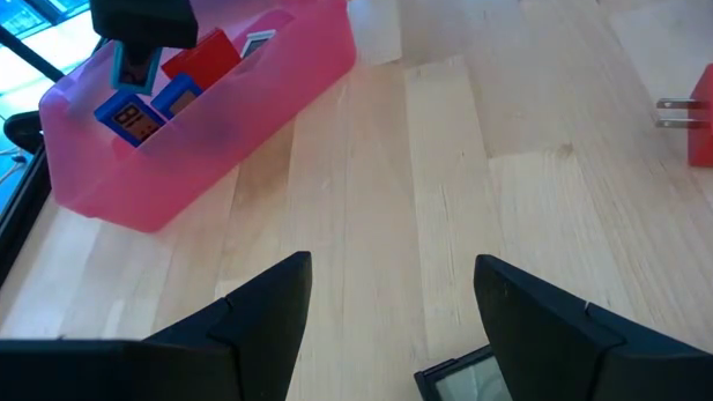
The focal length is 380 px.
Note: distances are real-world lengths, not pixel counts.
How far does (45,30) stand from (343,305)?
14.029ft

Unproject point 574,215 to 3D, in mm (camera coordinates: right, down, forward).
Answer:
(115, 8, 195)

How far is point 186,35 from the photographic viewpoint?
257 mm

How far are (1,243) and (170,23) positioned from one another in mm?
278

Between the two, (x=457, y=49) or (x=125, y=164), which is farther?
(x=457, y=49)

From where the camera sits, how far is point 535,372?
7.5cm

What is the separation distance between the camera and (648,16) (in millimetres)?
241

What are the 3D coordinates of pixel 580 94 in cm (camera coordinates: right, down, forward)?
(13.9, -6.6, 23.0)

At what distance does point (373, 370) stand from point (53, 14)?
426.7cm

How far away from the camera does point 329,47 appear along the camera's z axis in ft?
0.962

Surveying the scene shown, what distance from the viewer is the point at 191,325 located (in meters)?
0.063

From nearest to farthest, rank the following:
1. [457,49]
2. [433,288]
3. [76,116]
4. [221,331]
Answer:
[221,331] → [433,288] → [457,49] → [76,116]

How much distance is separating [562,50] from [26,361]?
29.9cm

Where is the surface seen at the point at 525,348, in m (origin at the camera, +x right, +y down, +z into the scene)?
(0.036, 0.031, 0.078)

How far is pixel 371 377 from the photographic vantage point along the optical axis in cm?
19.0

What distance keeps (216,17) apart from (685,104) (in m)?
0.406

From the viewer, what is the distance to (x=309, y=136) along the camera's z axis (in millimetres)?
294

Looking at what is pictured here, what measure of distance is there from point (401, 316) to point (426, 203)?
2.72 inches

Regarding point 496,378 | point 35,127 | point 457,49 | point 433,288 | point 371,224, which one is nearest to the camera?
point 496,378

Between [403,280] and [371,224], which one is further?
[371,224]

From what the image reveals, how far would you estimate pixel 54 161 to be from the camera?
282 millimetres

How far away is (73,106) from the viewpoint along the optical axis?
362mm

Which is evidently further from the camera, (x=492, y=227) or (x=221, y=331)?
(x=492, y=227)
